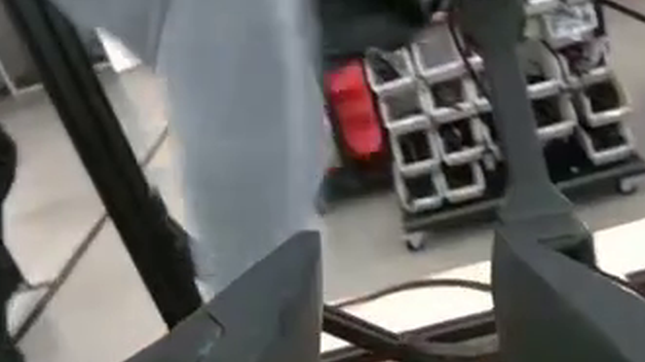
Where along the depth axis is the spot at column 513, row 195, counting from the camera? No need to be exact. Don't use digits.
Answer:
sixty centimetres
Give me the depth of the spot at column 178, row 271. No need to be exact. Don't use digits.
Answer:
sixty-two centimetres
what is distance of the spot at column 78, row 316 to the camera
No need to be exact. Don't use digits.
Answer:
two hundred eighty-three centimetres
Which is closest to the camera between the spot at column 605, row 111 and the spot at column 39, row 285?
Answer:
the spot at column 605, row 111
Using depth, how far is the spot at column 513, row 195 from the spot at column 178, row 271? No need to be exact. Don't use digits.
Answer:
thirty-three centimetres
